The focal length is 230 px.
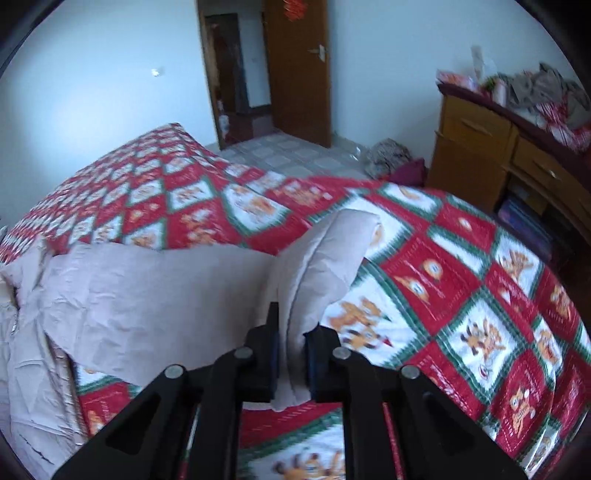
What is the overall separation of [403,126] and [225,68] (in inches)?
121.36

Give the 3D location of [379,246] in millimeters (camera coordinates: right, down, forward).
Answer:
(98, -6, 232)

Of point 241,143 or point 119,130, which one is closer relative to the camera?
point 119,130

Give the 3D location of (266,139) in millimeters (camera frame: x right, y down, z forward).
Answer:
(-245, -1254, 2295)

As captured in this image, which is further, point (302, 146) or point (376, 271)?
point (302, 146)

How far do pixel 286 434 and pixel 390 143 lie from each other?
5.591ft

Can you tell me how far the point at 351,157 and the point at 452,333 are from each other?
6.099 ft

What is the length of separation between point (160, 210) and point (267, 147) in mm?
1999

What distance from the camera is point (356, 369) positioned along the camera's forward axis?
0.217 feet

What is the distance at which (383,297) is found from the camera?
0.19 m

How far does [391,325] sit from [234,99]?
402.5 centimetres

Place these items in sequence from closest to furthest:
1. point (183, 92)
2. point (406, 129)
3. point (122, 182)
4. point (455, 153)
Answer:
point (122, 182), point (455, 153), point (406, 129), point (183, 92)

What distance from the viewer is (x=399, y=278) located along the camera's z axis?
0.661 ft

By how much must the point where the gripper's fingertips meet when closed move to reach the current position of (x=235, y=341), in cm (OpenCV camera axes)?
(-4.2, 3.1, 3.1)

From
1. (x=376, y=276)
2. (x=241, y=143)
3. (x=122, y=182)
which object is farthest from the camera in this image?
(x=241, y=143)

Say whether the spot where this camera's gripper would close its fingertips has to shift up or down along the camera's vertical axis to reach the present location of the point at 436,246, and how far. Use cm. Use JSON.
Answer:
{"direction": "up", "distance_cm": 4.4}

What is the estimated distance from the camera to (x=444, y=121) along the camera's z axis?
566 millimetres

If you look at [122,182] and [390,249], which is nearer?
[390,249]

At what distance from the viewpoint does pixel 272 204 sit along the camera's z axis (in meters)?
0.33

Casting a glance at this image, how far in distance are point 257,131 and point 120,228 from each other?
2699mm

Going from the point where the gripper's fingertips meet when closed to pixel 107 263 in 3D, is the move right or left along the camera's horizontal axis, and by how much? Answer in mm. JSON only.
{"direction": "left", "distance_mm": 236}

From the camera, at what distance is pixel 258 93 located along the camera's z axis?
3.27m

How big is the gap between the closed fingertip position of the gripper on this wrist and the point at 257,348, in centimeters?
5.0

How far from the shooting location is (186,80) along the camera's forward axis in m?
1.48

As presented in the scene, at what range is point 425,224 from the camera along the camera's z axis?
9.75 inches

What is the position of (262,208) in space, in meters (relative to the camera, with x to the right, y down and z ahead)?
(-0.039, -0.065, 0.327)

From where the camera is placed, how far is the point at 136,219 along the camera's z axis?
1.203 feet
